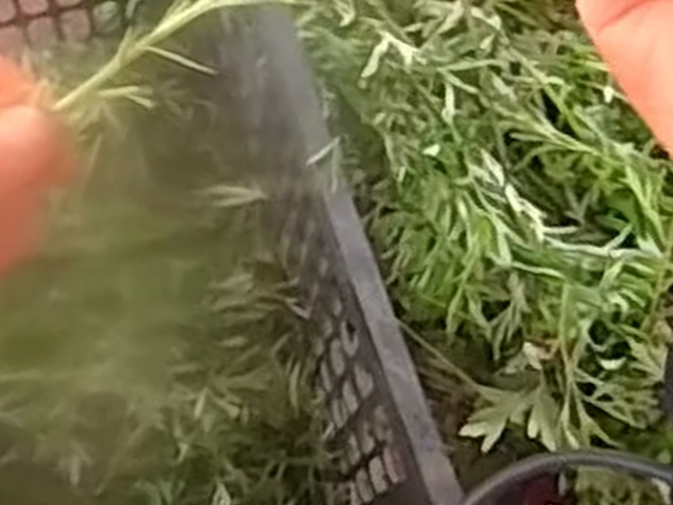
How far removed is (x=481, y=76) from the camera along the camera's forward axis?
0.81m

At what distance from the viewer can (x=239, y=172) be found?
84.1 centimetres

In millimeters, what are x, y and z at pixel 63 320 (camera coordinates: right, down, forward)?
(-171, 43, 698)

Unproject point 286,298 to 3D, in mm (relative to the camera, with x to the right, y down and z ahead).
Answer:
(-35, 31, 781)

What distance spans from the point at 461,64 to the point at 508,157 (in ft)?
0.25

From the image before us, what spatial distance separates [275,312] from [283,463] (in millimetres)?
102

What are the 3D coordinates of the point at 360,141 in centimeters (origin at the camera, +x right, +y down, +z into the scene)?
(1.7, -8.1, 82.8)

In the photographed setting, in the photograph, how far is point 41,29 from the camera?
0.86 m

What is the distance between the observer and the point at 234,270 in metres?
0.77

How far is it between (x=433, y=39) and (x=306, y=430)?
0.976 ft

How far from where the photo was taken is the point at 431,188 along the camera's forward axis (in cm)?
77.7

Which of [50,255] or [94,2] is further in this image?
[94,2]

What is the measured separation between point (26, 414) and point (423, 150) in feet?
1.05

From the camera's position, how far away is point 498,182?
0.78m

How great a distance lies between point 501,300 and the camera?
761mm

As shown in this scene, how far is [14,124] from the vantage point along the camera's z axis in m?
0.28

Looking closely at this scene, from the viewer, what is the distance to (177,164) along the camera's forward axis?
0.82m

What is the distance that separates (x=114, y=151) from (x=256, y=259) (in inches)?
5.20

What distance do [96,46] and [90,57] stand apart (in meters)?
0.01
